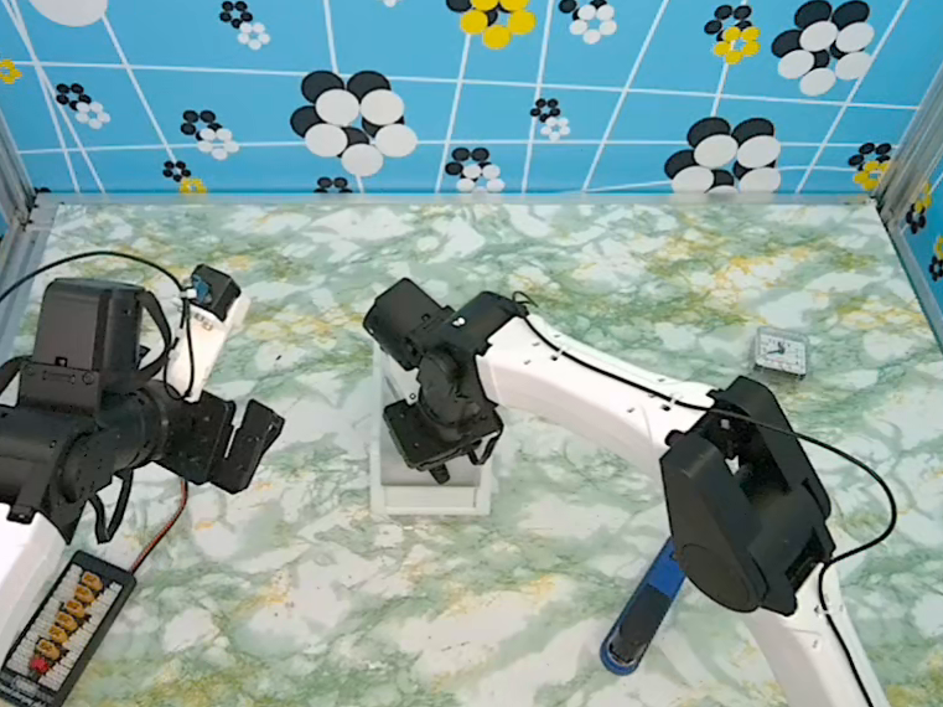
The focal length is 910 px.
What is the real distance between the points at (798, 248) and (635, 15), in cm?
37.3
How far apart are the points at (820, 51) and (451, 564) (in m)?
0.742
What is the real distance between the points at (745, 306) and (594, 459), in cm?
29.3
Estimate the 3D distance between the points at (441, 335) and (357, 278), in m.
0.432
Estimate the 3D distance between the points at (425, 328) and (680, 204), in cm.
60.4
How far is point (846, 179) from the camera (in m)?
1.234
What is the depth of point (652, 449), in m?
0.592
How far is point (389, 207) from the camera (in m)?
1.215
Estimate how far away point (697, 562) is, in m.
0.598
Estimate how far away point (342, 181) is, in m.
1.253
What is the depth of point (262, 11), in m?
1.059
